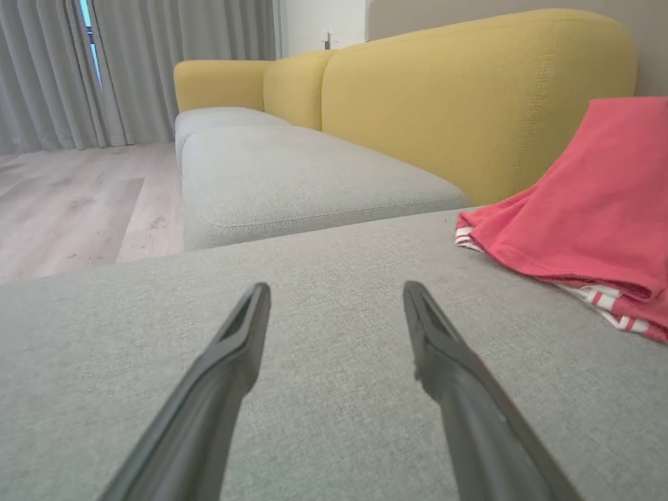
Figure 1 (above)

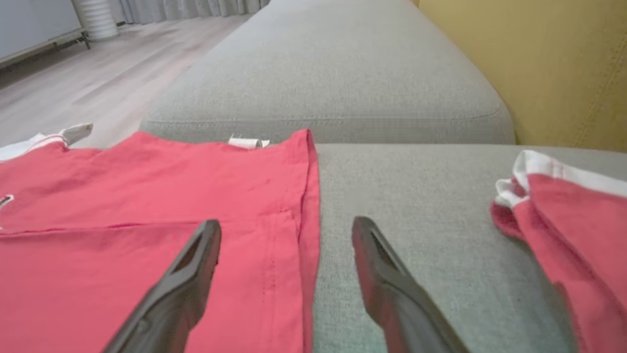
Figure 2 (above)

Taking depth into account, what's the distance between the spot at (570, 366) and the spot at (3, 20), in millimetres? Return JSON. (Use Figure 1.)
{"value_mm": 3844}
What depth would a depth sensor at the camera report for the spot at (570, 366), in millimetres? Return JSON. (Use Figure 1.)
{"value_mm": 196}
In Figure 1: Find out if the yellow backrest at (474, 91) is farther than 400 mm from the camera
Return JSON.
{"value": true}
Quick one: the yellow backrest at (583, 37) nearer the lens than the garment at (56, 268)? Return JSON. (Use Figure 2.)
{"value": false}
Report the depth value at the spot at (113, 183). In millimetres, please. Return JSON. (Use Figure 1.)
{"value_mm": 1921}
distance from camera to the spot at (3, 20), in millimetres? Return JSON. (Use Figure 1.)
{"value_mm": 2415}
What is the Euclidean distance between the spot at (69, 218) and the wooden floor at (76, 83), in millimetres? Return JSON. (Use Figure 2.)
{"value_mm": 2052}
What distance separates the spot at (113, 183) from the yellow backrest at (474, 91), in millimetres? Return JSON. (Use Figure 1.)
{"value_mm": 1958}
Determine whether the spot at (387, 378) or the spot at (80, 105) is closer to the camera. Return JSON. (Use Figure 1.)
{"value": "spot at (387, 378)"}
